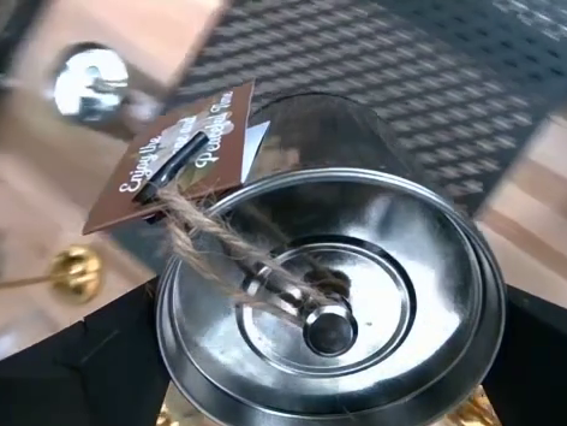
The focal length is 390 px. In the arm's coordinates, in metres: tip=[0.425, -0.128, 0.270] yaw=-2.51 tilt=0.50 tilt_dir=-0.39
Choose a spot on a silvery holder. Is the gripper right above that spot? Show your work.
Silvery holder: at (321, 311)
Going straight down, the gripper lands at: (324, 285)
Error right in the image ~ 0.005 m
Error up in the image ~ -0.001 m
Image right, in the arm's axes = (cos(yaw), sin(yaw)) = (cos(-2.51), sin(-2.51)) = (-0.807, -0.590)
Image up, in the arm's axes = (-sin(yaw), cos(yaw)) = (0.590, -0.807)
Move = error right * image right + error up * image up = 0.005 * (-0.807, -0.590) + (-0.001) * (0.590, -0.807) = (-0.005, -0.002) m
New position = tip + move = (0.425, -0.128) + (-0.005, -0.002) = (0.420, -0.130) m
Distance to move = sqrt((-0.005)**2 + (-0.002)**2) = 0.005 m
Lined up (within 0.02 m)? 0.005 < 0.02, so yes
